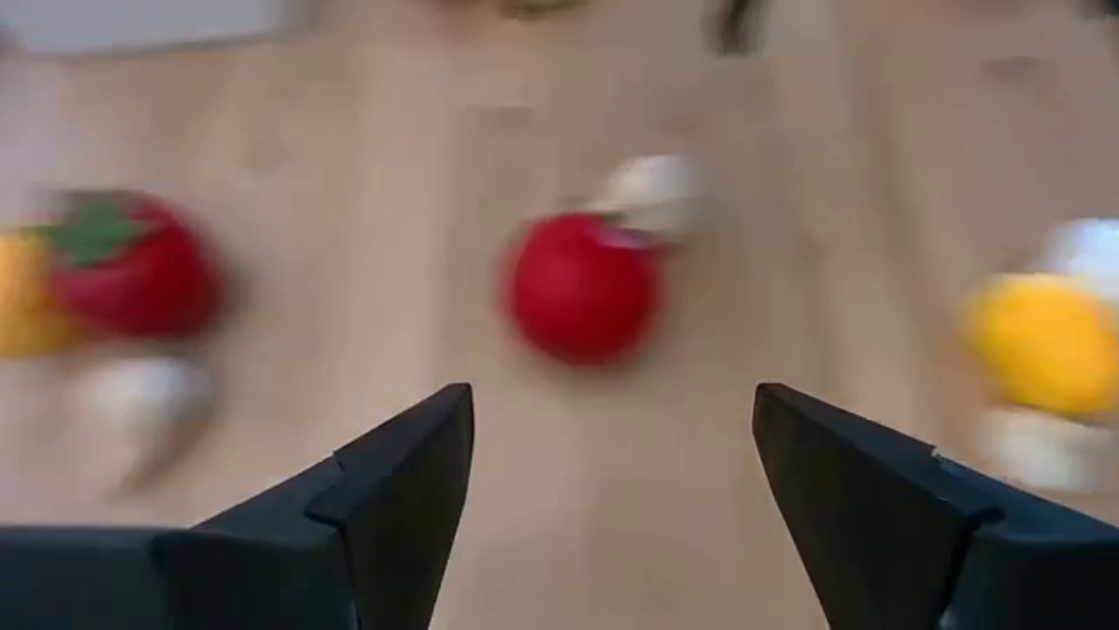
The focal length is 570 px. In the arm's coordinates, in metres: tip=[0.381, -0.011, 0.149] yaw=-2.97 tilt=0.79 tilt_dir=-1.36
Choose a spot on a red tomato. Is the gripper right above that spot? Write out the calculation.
Red tomato: at (584, 289)
Spot straight below the gripper: (600, 513)
Gap right in the image ≈ -0.006 m
Gap up in the image ≈ 0.077 m
Image right, in the arm's axes = (cos(yaw), sin(yaw)) = (cos(-2.97), sin(-2.97)) = (-0.985, -0.171)
Image up, in the arm's axes = (-sin(yaw), cos(yaw)) = (0.171, -0.985)
Move = gap right × image right + gap up × image up = -0.006 × (-0.985, -0.171) + 0.077 × (0.171, -0.985) = (0.019, -0.075) m
Goal = tip + move = (0.381, -0.011) + (0.019, -0.075) = (0.400, -0.086) m
Length of the move = √(0.019² + (-0.075)²) = 0.077 m
Lined up (within 0.02 m)? 0.077 ≥ 0.02, so no
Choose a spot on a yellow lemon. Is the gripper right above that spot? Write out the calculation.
Yellow lemon: at (1042, 329)
Spot straight below the gripper: (600, 513)
Gap right in the image ≈ 0.189 m
Gap up in the image ≈ 0.069 m
Image right, in the arm's axes = (cos(yaw), sin(yaw)) = (cos(-2.97), sin(-2.97)) = (-0.985, -0.171)
Image up, in the arm's axes = (-sin(yaw), cos(yaw)) = (0.171, -0.985)
Move = gap right × image right + gap up × image up = 0.189 × (-0.985, -0.171) + 0.069 × (0.171, -0.985) = (-0.174, -0.100) m
Goal = tip + move = (0.381, -0.011) + (-0.174, -0.100) = (0.207, -0.111) m
Length of the move = √((-0.174)² + (-0.100)²) = 0.201 m
Lined up (within 0.02 m)? 0.201 ≥ 0.02, so no
